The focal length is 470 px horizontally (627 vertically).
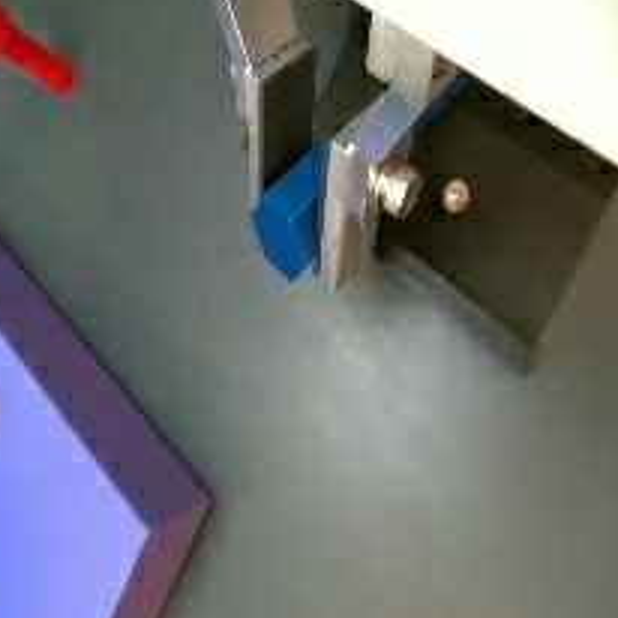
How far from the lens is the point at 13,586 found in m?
0.210

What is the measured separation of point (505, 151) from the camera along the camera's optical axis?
0.193 metres

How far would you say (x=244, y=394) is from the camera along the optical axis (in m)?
0.234

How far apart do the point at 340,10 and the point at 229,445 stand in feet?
0.555

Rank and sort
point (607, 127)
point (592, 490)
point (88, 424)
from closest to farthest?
point (607, 127), point (592, 490), point (88, 424)

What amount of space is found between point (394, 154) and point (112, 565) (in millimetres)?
169

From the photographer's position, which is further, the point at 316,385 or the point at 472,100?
the point at 316,385

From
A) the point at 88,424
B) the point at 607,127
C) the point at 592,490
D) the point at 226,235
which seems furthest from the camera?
the point at 226,235

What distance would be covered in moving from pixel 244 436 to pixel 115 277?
10.7 centimetres

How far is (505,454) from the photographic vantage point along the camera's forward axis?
0.193 metres

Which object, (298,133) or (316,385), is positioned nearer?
(298,133)

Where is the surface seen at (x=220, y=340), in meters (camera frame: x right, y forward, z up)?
(-0.046, 0.241, -0.012)

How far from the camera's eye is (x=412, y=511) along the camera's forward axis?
20.4 cm

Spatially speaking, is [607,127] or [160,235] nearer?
[607,127]

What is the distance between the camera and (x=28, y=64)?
26.1 cm

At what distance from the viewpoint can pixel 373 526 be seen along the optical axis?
0.686ft

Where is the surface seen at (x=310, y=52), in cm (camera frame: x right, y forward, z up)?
(0.0, 14.3, 5.8)

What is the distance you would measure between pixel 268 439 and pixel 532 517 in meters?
0.116

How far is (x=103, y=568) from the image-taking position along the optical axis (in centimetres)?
19.2

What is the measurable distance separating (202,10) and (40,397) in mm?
174

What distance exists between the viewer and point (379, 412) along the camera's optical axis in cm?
21.1

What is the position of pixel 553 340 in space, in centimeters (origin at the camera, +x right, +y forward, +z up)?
(9.6, 19.0, -0.9)

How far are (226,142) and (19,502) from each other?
168mm
